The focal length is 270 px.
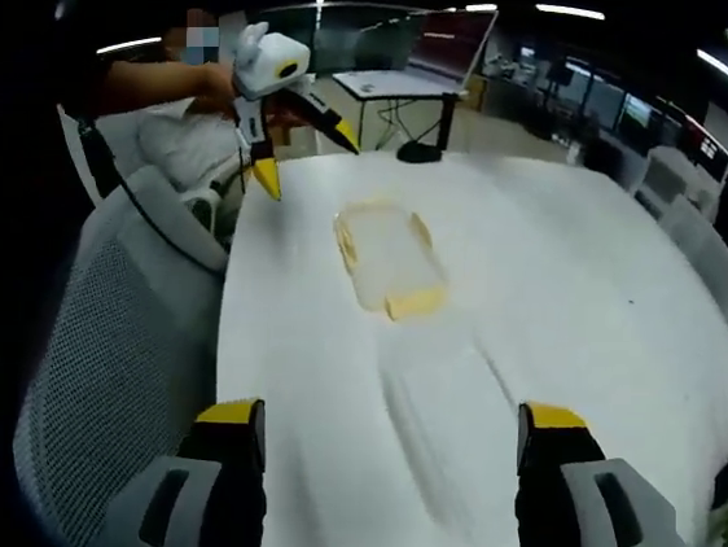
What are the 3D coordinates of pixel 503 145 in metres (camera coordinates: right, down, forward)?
(1.630, -1.558, 2.728)

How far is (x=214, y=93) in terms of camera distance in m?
0.253

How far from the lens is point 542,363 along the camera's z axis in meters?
0.237

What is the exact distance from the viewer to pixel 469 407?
0.213m

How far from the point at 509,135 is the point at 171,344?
4.194 meters

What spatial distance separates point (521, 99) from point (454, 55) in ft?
15.079

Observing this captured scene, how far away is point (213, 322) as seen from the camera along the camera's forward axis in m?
0.287

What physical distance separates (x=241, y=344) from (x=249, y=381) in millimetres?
44

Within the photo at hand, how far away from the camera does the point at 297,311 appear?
0.285 m

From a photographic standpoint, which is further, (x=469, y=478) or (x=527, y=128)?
(x=527, y=128)

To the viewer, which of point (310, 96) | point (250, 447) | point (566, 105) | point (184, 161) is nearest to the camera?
point (250, 447)

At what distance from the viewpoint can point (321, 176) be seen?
19.24 inches

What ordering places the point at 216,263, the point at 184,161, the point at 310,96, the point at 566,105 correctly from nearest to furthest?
the point at 310,96 → the point at 216,263 → the point at 184,161 → the point at 566,105

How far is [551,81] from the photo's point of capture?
2.857 m

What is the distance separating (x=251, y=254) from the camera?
0.345m

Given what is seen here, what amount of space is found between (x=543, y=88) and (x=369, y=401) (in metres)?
5.217

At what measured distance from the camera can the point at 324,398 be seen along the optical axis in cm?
22.2

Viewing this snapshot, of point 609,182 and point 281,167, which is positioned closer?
point 281,167

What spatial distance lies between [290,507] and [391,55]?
16.664ft

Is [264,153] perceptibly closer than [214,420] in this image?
No

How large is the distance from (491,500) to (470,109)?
202.25 inches

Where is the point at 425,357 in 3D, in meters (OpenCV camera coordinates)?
(0.058, 0.080, 0.250)

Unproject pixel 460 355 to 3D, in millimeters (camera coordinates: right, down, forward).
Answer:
(94, 81, 249)
